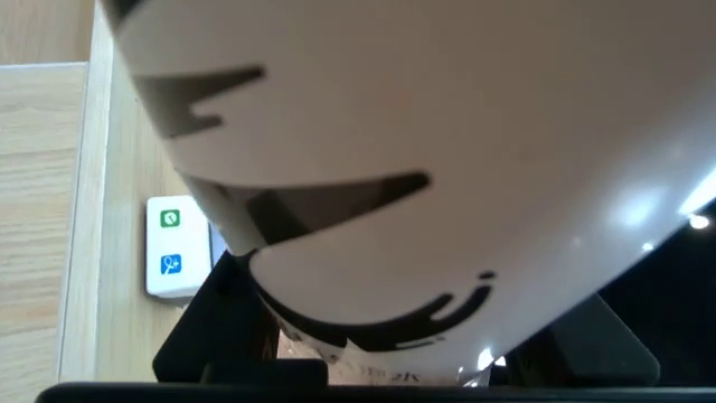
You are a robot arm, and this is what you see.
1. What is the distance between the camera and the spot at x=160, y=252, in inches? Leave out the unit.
13.0
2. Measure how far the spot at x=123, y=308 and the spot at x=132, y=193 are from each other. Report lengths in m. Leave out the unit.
0.107
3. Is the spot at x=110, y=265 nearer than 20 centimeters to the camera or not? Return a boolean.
False
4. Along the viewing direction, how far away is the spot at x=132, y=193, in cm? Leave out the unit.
33.7
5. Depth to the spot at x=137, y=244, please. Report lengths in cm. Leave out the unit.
32.5
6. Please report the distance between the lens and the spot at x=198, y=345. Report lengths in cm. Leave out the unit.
7.0
